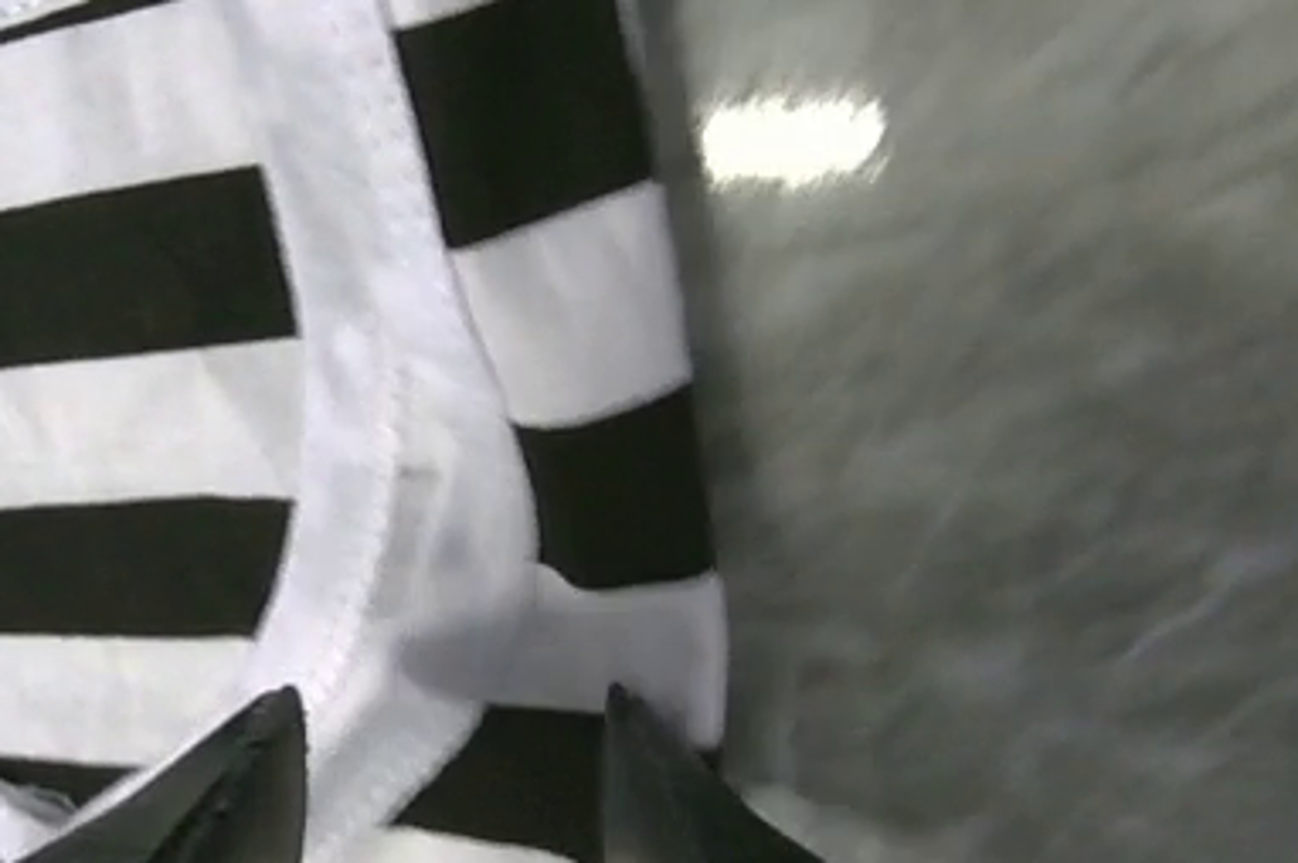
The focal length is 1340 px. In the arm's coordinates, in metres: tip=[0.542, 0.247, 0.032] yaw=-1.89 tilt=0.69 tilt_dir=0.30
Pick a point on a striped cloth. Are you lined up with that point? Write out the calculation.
Striped cloth: pixel (96, 310)
Spot straight below the gripper: (459, 712)
Offset right in the picture ~ -0.050 m
Offset up in the picture ~ 0.042 m
Picture right, in the arm's axes = (cos(yaw), sin(yaw)) = (cos(-1.89), sin(-1.89)) = (-0.314, -0.949)
Picture up, in the arm's axes = (-sin(yaw), cos(yaw)) = (0.949, -0.314)
Move = offset right * picture right + offset up * picture up = -0.050 * (-0.314, -0.949) + 0.042 * (0.949, -0.314) = (0.056, 0.034) m
Target = tip + move = (0.542, 0.247) + (0.056, 0.034) = (0.598, 0.281) m
Distance to move = sqrt(0.056**2 + 0.034**2) = 0.066 m
Lined up (within 0.02 m)? 0.066 >= 0.02, so no
